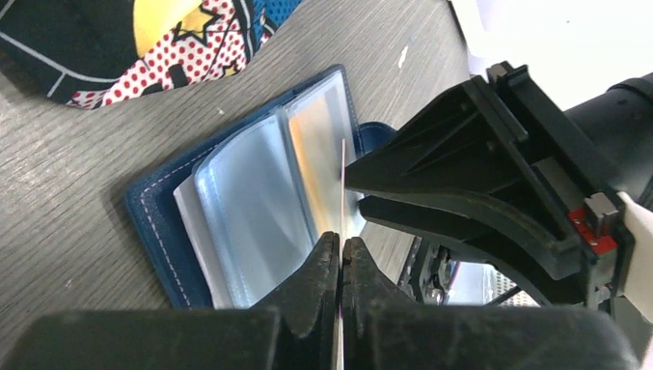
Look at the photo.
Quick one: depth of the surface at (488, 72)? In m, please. 0.190 metres
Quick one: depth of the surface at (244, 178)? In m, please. 0.153 metres
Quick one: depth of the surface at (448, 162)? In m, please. 0.192 metres
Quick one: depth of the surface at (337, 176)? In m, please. 0.222 metres
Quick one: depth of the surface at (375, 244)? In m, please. 0.301 metres
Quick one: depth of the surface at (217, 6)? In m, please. 0.134 metres
